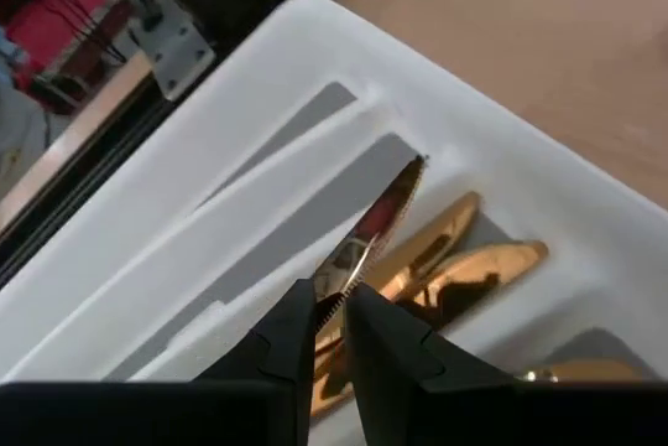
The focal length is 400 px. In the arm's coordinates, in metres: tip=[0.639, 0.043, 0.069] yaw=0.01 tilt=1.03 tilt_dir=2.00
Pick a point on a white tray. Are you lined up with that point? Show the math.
White tray: at (324, 100)
Going straight down, the gripper lands at: (413, 344)
Gap right in the picture ≈ -0.025 m
Gap up in the picture ≈ 0.134 m
Picture right, in the arm's axes = (cos(yaw), sin(yaw)) = (cos(0.01), sin(0.01)) = (1.000, 0.010)
Picture up, in the arm's axes = (-sin(yaw), cos(yaw)) = (-0.010, 1.000)
Move = gap right × picture right + gap up × picture up = -0.025 × (1.000, 0.010) + 0.134 × (-0.010, 1.000) = (-0.026, 0.134) m
Goal = tip + move = (0.639, 0.043) + (-0.026, 0.134) = (0.613, 0.177) m
Distance to move = √((-0.026)² + 0.134²) = 0.136 m
Lined up (within 0.02 m)? 0.136 ≥ 0.02, so no
